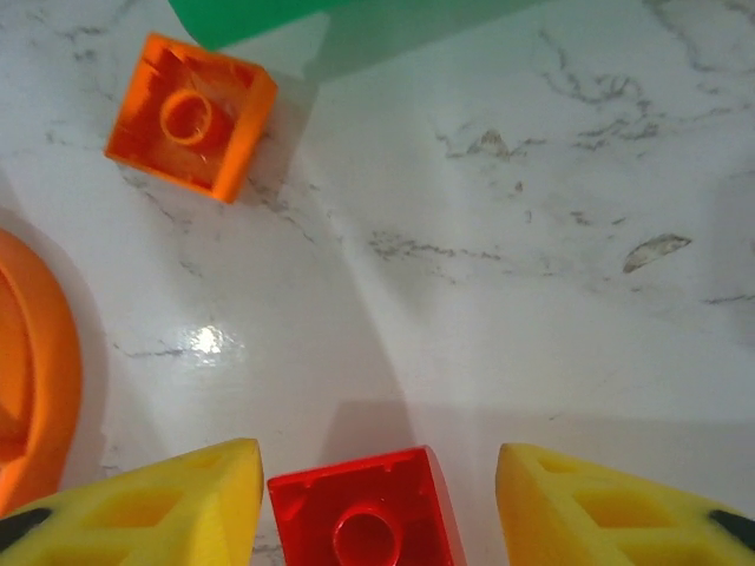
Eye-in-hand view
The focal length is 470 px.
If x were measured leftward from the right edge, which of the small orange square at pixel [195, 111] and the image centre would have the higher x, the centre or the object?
the object
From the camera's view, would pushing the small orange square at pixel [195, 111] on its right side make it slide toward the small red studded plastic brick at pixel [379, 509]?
no
